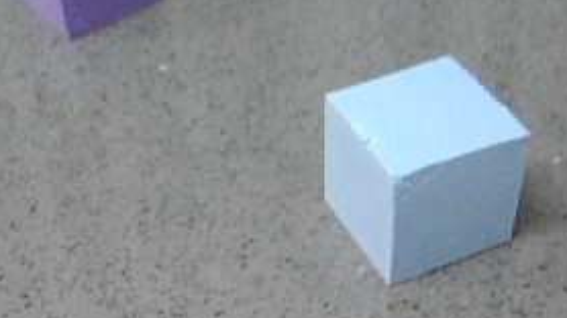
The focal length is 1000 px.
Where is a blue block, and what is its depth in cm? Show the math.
Position in the image: (423, 145)
Opposite edges: (397, 71), (458, 258)
Span in pixels = sqrt((458 - 397)**2 + (258 - 71)**2) = 197 px
Actual span ~ 8.1 cm
Distance = focal length * actual span / span in pixels = 1000 * 8.1 / 197 = 41.1 cm
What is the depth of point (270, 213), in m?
0.450
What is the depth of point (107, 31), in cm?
55.9
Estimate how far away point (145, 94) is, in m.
0.517
